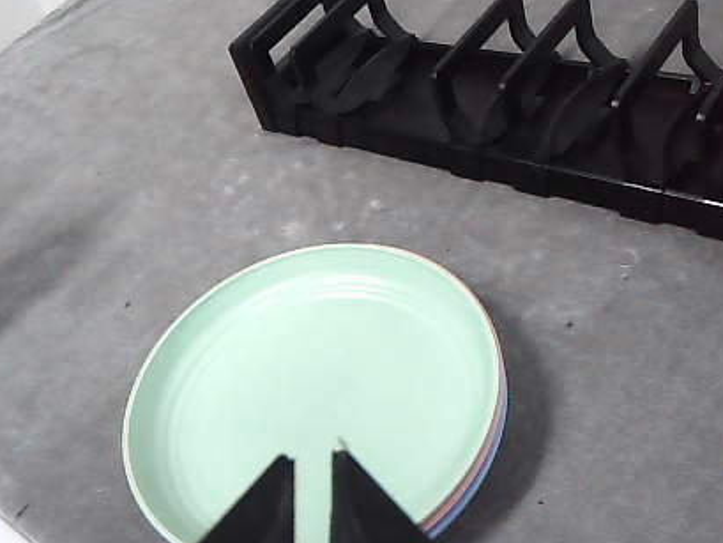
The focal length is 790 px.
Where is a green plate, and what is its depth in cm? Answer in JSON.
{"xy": [327, 345], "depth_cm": 46.6}
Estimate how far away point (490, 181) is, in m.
0.531
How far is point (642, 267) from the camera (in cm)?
44.6
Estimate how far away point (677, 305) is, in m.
0.423
